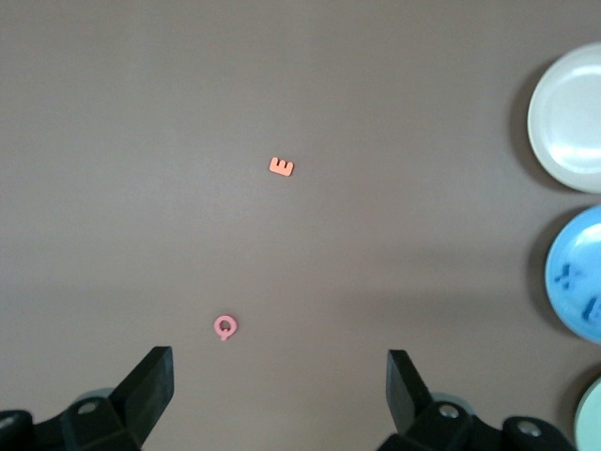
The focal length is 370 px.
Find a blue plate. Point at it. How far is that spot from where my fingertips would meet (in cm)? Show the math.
Where the fingertips would meet: pixel (280, 367), depth ≈ 16.4 cm
Blue plate: pixel (573, 272), depth ≈ 51.7 cm
Ahead = object depth − fingertip depth = 51.7 − 16.4 = 35.3 cm
Right of the fingertips ≈ 39.7 cm
Down from the fingertips ≈ -0.1 cm
Total distance = √(ahead² + right² + down²) = √(35.3² + 39.7² + (-0.1)²) = 53.1 cm
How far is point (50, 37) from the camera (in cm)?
54.4
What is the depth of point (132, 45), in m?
0.540
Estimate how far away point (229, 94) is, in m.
0.537
